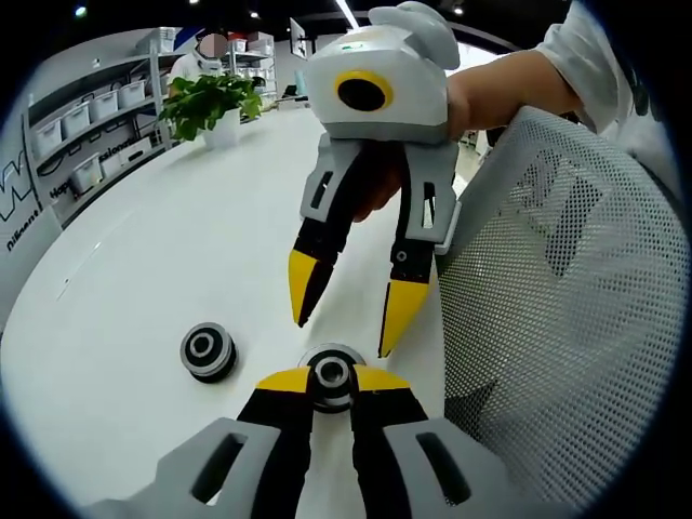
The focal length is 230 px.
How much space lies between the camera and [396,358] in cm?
14.5

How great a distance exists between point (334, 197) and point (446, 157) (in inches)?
2.76

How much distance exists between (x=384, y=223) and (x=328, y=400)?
203mm

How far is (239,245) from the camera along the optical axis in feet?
0.772

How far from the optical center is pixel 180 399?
0.369 feet

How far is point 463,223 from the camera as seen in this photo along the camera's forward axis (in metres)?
0.219

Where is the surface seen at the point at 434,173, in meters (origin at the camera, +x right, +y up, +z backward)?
(0.052, 0.048, -0.111)

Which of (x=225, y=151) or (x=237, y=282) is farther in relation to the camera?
(x=225, y=151)

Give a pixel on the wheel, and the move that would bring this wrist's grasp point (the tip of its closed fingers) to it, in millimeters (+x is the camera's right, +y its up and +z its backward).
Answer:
(330, 372), offset (-9, -7, -10)

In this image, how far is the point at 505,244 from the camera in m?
0.166

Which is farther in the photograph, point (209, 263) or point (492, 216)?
point (209, 263)

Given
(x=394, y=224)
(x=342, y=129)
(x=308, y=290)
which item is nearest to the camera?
(x=342, y=129)

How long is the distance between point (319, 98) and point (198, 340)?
0.537 ft

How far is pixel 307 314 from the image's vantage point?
0.490ft

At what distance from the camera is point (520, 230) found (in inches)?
5.96

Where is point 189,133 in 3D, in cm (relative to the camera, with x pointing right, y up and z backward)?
(-48.5, 41.7, -53.8)

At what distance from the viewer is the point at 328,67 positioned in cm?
7.2
